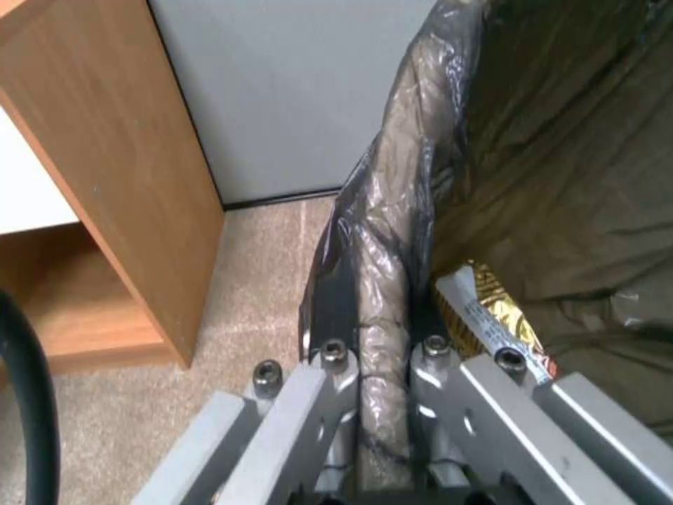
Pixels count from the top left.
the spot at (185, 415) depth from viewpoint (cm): 57.6
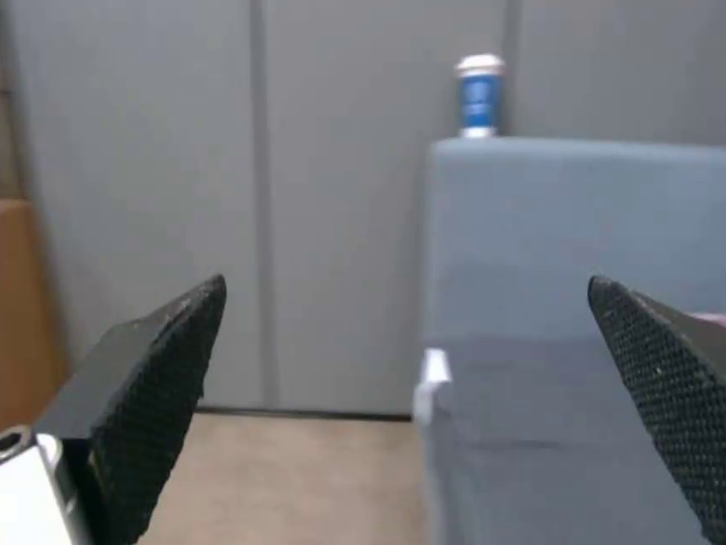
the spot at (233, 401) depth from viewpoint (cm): 116.1
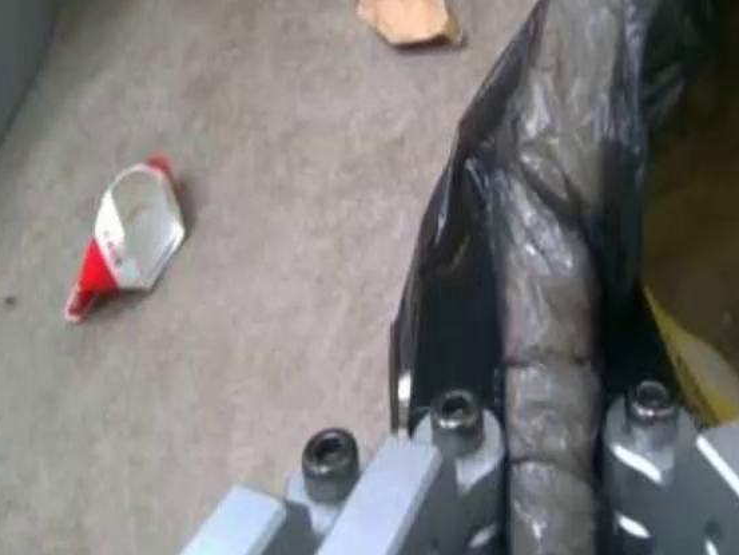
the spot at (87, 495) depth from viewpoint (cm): 63.1
